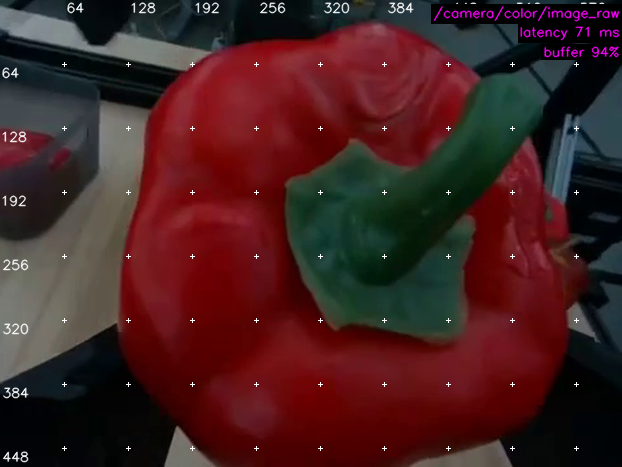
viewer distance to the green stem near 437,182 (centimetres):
5.7
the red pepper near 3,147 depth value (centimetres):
31.1
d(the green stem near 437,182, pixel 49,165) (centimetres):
34.5
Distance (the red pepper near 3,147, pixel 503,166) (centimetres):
36.8
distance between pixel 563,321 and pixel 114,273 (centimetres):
33.5
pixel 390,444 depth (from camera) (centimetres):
6.1
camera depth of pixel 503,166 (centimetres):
5.7
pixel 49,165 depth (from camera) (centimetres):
31.9
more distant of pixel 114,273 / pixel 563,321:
pixel 114,273
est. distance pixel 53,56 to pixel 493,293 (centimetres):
60.8
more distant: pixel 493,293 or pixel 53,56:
pixel 53,56
